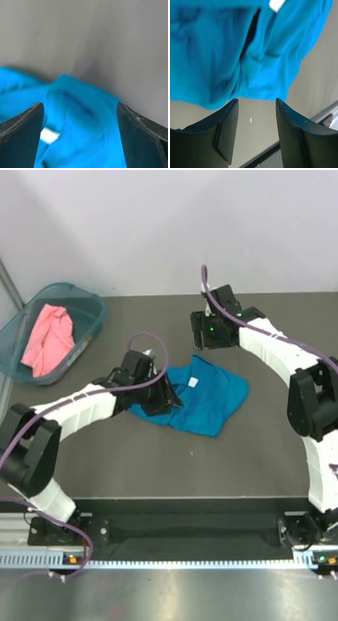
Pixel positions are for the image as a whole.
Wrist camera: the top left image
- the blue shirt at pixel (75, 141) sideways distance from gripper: left: 6 millimeters
